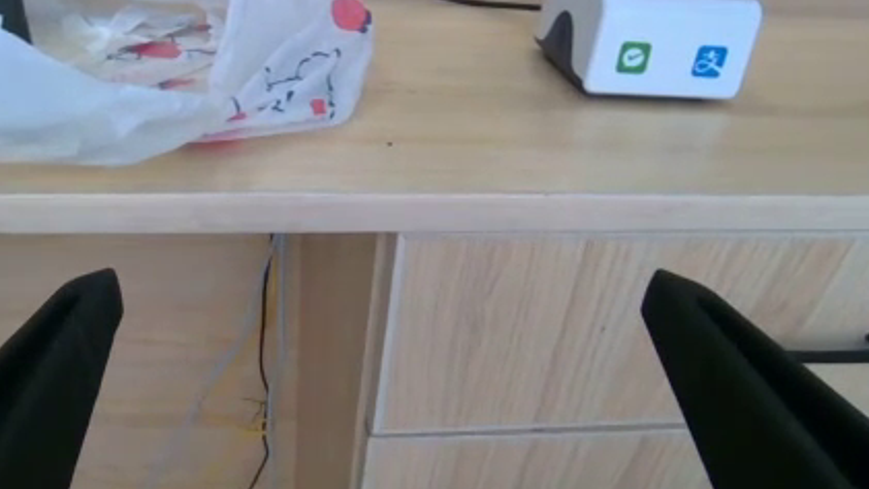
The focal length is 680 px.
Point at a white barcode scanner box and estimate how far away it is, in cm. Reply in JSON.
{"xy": [649, 27], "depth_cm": 37.6}
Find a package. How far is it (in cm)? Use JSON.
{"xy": [203, 34], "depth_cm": 38.5}
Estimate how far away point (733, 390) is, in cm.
10.3
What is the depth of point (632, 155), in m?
0.33
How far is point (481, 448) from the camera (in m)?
0.40
